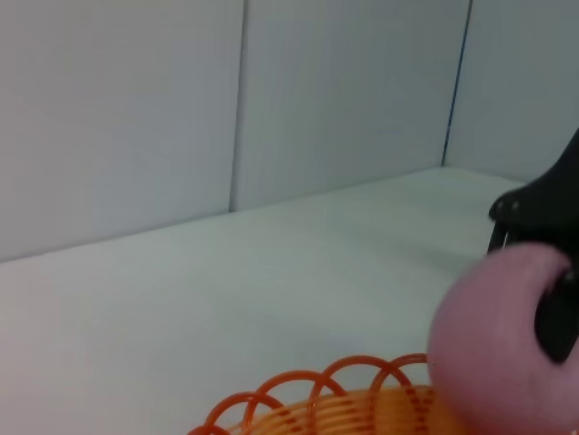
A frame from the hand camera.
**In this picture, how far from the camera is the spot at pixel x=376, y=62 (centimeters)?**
Around 75.6 centimeters.

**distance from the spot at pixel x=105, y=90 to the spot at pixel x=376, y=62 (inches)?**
Around 12.8 inches.

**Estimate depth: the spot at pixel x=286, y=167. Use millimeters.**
Around 690 millimeters.

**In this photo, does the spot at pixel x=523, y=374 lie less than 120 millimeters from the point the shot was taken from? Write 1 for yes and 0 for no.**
0

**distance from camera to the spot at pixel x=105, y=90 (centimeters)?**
Around 52.2 centimeters.

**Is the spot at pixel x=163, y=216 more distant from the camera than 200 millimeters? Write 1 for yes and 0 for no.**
1

